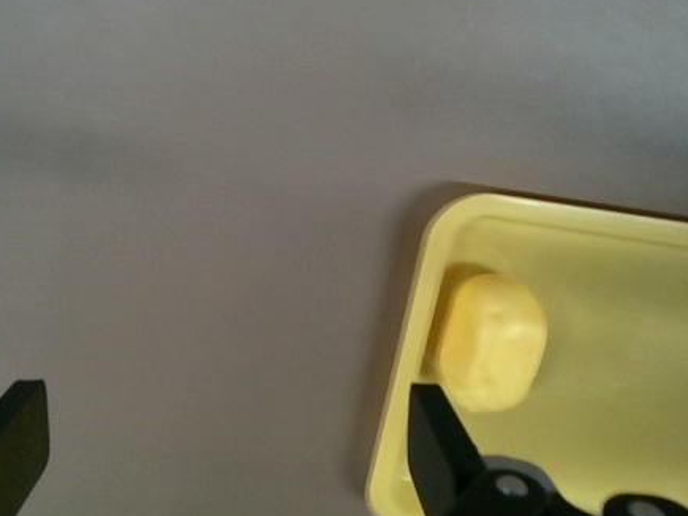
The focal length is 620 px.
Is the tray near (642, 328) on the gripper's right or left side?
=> Pretty sure it's right.
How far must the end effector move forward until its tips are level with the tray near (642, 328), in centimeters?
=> Around 24.3 cm to go.
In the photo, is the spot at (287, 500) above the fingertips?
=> No.
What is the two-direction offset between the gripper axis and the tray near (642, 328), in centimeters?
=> Move 26.4 cm to the right and 5.3 cm down.
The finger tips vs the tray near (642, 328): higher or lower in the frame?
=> The finger tips are lower in the frame.
